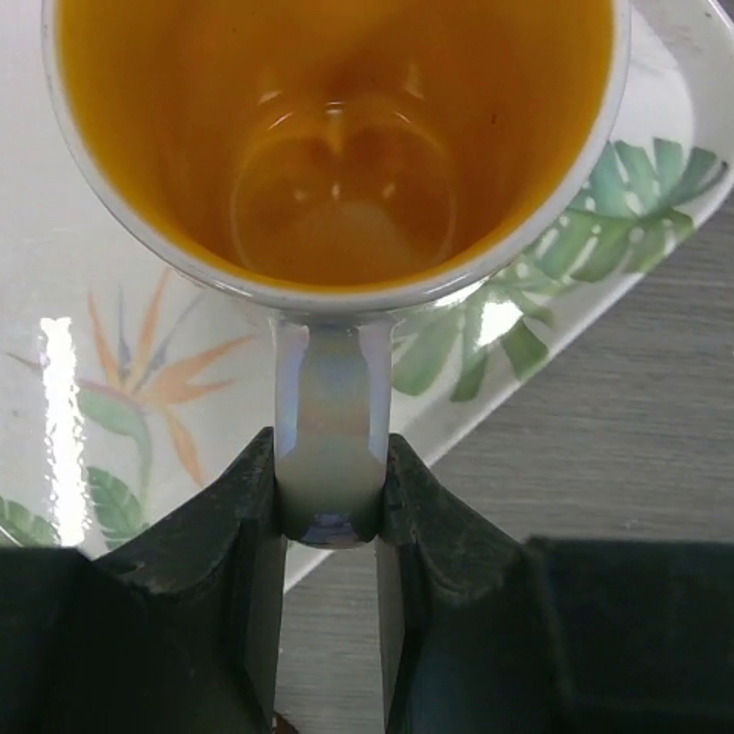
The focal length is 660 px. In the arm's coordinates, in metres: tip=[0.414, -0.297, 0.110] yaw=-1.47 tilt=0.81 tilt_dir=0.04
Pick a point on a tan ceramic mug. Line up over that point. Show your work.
Tan ceramic mug: pixel (335, 149)
Where the gripper would land: (326, 450)
Gap right in the picture ≈ 0.003 m
Gap up in the picture ≈ 0.073 m
Picture right, in the arm's axes = (cos(yaw), sin(yaw)) = (cos(-1.47), sin(-1.47)) = (0.101, -0.995)
Picture up, in the arm's axes = (-sin(yaw), cos(yaw)) = (0.995, 0.101)
Move = gap right · picture right + gap up · picture up = 0.003 · (0.101, -0.995) + 0.073 · (0.995, 0.101) = (0.073, 0.004) m
Target = tip + move = (0.414, -0.297) + (0.073, 0.004) = (0.487, -0.293) m
Distance to move = √(0.073² + 0.004²) = 0.073 m
Lined up already (within 0.02 m)? 0.073 ≥ 0.02, so no
